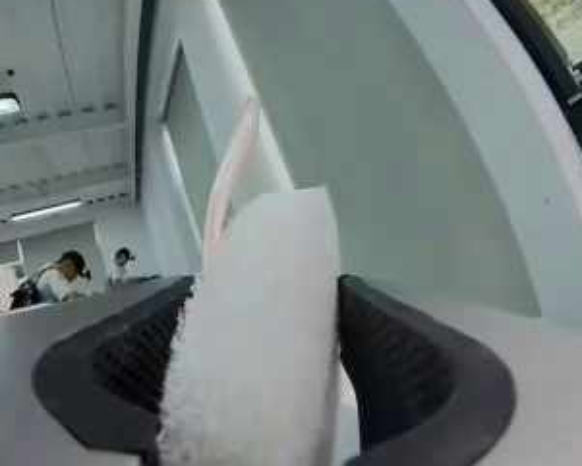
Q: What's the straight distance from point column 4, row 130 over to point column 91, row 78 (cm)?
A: 126.4 cm
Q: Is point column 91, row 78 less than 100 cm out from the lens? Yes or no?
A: no
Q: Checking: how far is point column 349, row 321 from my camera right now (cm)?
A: 11.2 cm
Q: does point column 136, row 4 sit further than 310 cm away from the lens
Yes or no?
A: no
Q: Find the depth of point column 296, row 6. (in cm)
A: 77.0 cm
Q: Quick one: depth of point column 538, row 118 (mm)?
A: 279 mm
